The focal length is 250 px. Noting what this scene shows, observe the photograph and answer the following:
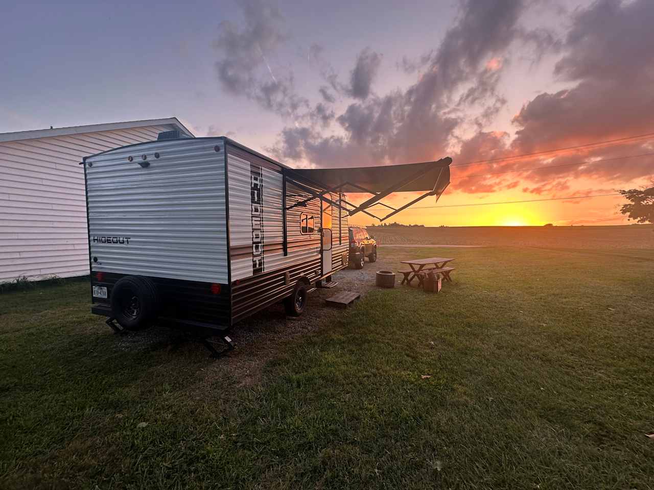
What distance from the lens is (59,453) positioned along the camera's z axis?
2.37 meters

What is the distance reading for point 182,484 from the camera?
2.12 m

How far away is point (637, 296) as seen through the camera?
764cm

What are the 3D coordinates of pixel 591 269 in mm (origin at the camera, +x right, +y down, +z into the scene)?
(12758, 1171, 12289)

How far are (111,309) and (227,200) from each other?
2.80 meters

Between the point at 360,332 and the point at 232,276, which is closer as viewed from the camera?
the point at 232,276

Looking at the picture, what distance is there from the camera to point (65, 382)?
11.3ft

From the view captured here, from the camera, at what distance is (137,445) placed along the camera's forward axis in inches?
98.3

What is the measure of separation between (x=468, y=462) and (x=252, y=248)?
3.78 metres

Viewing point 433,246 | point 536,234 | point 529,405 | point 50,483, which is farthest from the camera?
point 536,234

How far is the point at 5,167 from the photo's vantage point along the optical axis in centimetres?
793

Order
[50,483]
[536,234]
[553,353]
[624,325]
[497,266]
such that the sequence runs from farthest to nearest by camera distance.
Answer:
[536,234] → [497,266] → [624,325] → [553,353] → [50,483]

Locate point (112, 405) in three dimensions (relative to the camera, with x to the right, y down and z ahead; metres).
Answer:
(-2.58, 1.93, 3.07)

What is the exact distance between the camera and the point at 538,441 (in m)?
2.51

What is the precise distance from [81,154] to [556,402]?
14671 mm

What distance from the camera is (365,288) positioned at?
906cm

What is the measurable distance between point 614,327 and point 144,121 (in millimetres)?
16296

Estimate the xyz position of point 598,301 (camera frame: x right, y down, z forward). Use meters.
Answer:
(7.60, 1.60, 7.14)

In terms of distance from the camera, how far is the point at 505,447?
2.44 meters

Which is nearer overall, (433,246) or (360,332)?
(360,332)

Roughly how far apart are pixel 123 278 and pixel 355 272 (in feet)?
30.6

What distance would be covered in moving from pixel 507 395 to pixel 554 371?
4.12 ft

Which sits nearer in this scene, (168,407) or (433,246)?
(168,407)
